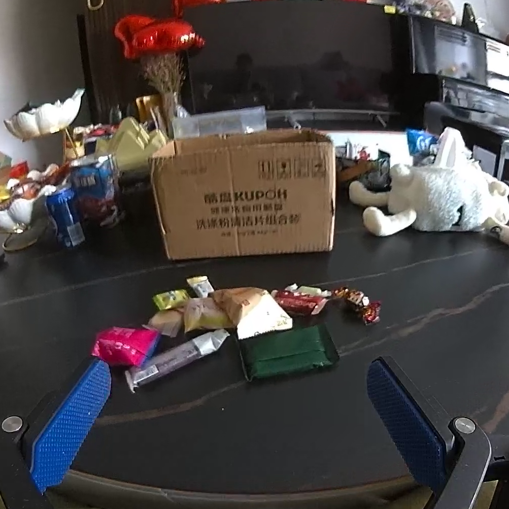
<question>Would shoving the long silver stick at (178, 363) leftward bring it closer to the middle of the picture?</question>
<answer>no</answer>
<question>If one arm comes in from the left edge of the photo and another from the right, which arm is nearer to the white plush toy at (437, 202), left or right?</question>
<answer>right</answer>
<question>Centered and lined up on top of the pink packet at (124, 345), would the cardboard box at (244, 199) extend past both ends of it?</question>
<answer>yes</answer>
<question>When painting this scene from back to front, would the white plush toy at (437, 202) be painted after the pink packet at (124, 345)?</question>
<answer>no</answer>
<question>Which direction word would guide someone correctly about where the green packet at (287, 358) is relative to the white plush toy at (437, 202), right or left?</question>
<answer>left</answer>
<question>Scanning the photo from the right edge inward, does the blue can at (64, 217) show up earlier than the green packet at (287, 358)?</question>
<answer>no</answer>
